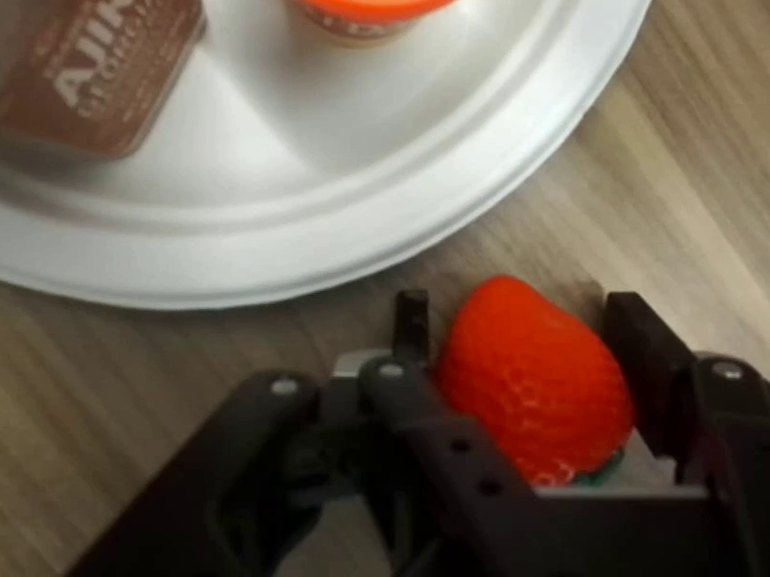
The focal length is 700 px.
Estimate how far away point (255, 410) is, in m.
0.111
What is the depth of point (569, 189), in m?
0.173
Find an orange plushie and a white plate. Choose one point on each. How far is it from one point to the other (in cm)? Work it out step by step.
Orange plushie: at (532, 378), depth ≈ 13.6 cm
White plate: at (238, 273), depth ≈ 14.9 cm
Offset in the image plane ≈ 6.4 cm
Depth offset = 14.9 − 13.6 = 1.3 cm
Straight-line distance = √(offset in the image plane² + depth offset²) = √(6.4² + 1.3²) = 6.5 cm
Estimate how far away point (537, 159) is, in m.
0.154
